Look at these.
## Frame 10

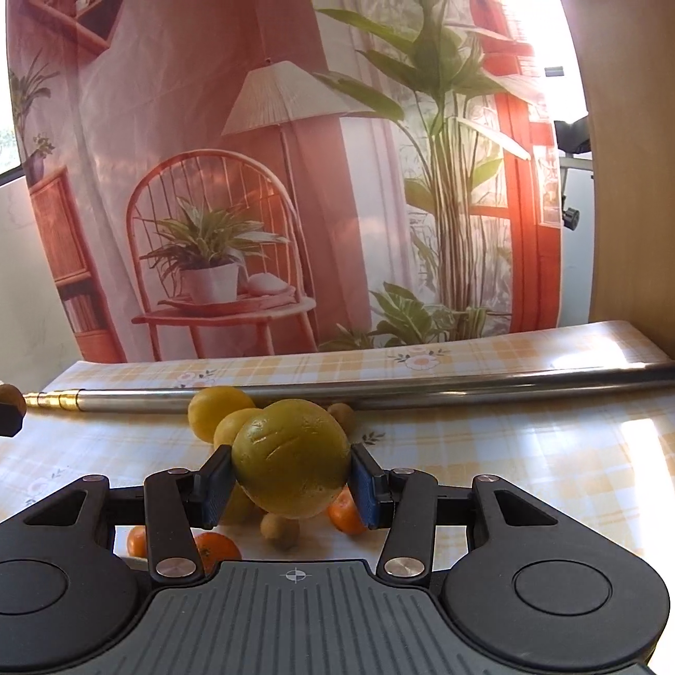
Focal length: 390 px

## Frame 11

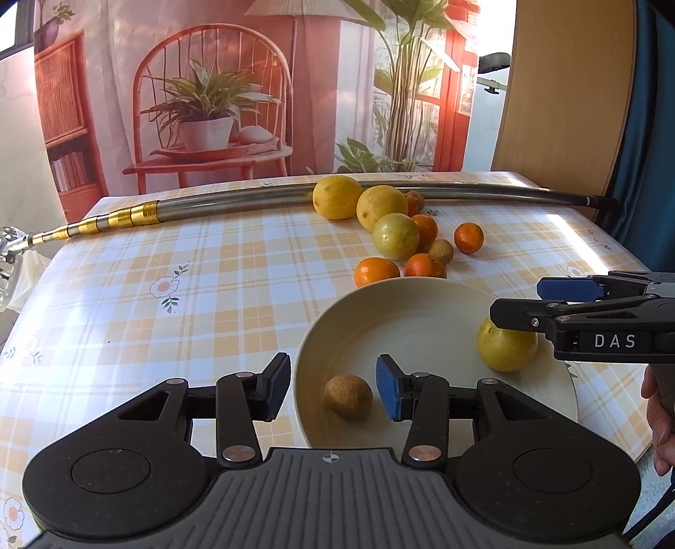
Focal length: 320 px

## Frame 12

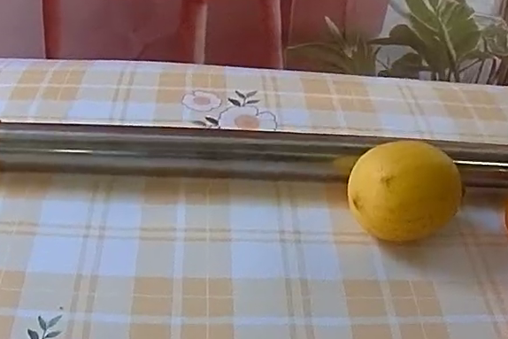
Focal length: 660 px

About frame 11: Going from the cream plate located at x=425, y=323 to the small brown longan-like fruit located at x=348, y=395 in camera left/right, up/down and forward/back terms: 66 millimetres to the left, 32 millimetres down and 73 millimetres back.
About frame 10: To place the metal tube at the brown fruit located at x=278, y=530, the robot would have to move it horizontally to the left in the image.
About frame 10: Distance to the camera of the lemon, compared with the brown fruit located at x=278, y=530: closer.
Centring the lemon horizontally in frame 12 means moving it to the left.
